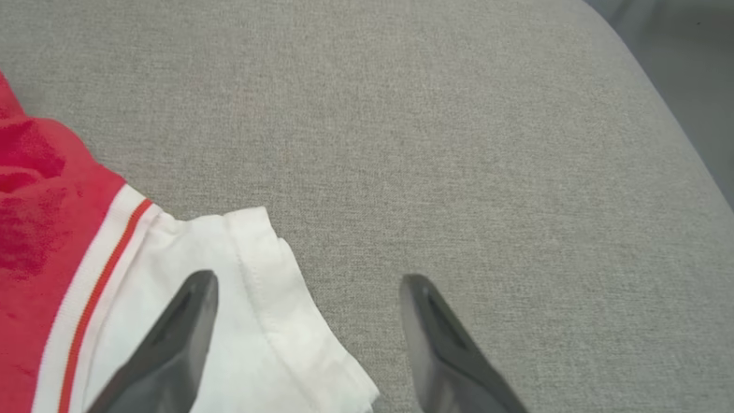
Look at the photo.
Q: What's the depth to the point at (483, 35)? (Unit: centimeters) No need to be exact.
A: Close to 34 cm.
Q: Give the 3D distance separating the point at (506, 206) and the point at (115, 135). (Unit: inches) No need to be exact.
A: My estimate is 8 in.
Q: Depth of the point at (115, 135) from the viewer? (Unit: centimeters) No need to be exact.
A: Depth: 21 cm.
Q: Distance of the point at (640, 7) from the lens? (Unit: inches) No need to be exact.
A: About 51 in.
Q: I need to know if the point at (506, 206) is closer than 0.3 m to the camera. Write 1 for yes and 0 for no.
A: 1
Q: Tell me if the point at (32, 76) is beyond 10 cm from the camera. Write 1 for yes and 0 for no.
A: 1
